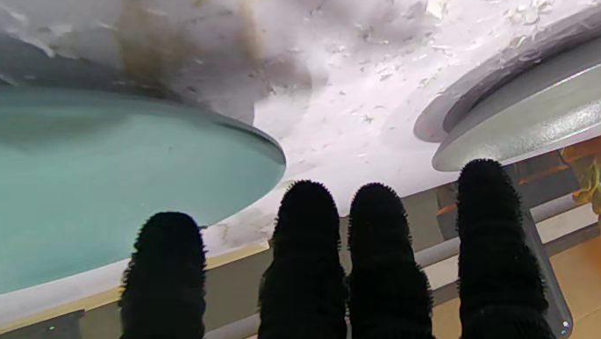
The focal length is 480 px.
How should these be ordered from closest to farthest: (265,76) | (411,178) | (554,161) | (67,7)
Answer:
(67,7) < (265,76) < (411,178) < (554,161)

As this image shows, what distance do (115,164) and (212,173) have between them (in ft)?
0.109

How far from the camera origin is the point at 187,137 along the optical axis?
0.158m

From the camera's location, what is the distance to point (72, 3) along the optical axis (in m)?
0.103

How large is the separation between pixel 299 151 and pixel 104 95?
0.438 ft

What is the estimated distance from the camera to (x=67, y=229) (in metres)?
0.208

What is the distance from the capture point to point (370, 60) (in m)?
0.162

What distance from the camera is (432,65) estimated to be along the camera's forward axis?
0.179 m

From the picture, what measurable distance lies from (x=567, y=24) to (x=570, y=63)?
0.062 feet

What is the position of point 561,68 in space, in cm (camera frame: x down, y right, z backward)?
(-4.3, 11.1, -18.9)

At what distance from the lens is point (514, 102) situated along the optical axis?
0.196 m

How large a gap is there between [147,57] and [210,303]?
42.5cm

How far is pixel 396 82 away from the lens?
0.184 m

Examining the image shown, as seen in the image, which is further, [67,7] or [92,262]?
[92,262]

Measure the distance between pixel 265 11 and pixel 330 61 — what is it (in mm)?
38

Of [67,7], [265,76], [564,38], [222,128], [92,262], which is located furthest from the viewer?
[92,262]

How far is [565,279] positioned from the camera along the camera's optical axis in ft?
1.831

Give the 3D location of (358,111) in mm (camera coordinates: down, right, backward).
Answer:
(-25, 26, -205)

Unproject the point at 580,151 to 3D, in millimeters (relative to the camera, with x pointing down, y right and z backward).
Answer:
(-23, 357, -565)

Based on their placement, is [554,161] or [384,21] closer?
[384,21]

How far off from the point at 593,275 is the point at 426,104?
492 millimetres

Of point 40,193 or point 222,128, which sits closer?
point 222,128

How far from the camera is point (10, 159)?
14.4 cm
